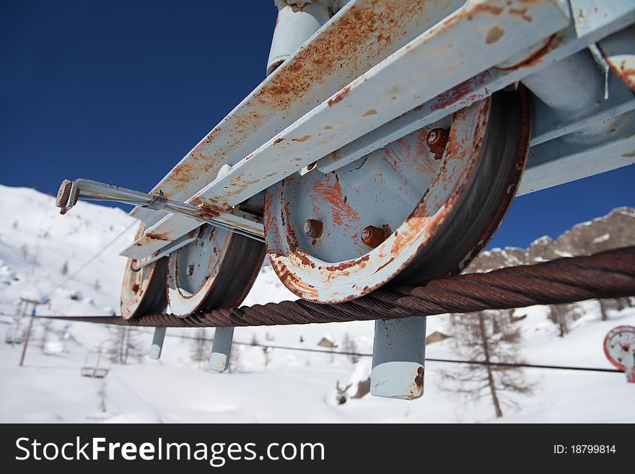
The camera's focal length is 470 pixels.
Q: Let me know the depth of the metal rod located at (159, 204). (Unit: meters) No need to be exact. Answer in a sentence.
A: The distance from the camera to the metal rod located at (159, 204) is 0.89 meters.
